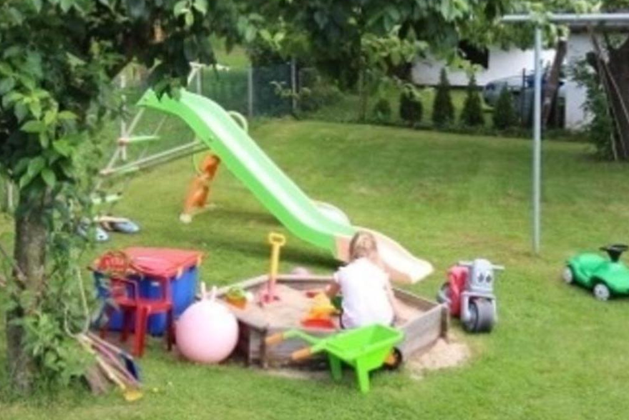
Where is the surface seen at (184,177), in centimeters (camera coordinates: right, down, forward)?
(-181, -46, 1394)

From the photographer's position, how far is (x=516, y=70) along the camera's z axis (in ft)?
107

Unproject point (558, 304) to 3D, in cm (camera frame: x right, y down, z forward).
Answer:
(194, 76, 795)

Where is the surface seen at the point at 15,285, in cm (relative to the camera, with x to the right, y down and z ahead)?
(-157, 39, 528)

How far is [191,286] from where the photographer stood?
687cm

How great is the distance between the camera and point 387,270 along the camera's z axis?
828 centimetres

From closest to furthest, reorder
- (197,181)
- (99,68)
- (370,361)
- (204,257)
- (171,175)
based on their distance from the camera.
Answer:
(99,68)
(370,361)
(204,257)
(197,181)
(171,175)

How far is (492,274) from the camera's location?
731 centimetres

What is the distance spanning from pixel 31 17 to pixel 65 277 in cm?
153

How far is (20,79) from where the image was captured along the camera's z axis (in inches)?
170

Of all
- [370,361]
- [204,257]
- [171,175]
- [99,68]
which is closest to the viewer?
[99,68]

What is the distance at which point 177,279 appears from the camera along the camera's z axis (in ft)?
21.6

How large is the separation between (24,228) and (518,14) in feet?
9.70

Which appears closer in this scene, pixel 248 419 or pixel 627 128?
pixel 248 419

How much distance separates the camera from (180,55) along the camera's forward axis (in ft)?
15.6

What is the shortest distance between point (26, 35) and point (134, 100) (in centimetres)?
112

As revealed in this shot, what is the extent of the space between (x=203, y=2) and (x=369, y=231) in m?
4.59

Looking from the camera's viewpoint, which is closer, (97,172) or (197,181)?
(97,172)

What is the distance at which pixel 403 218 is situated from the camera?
11.5 meters

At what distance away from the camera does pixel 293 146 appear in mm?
17390

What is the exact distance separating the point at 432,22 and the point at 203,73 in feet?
42.5

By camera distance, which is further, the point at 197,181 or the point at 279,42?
the point at 197,181

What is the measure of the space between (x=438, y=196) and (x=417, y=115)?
30.5 feet
